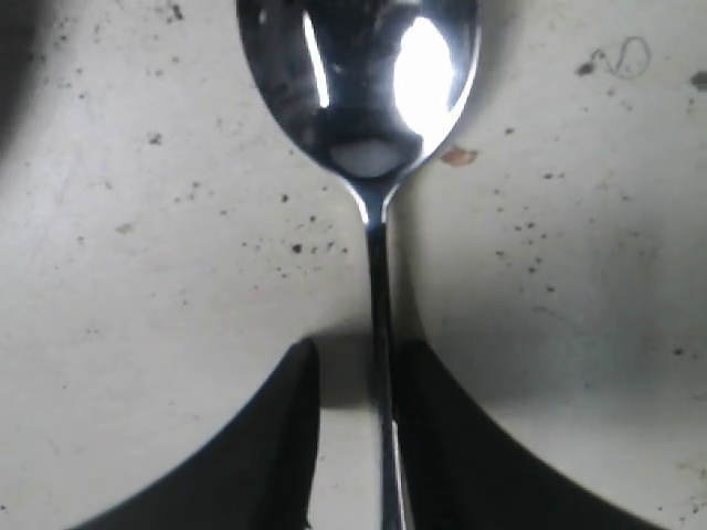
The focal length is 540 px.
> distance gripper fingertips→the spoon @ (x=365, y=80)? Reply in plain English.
Measured from the fingertips, the spoon @ (x=365, y=80) is 2.6 in away.
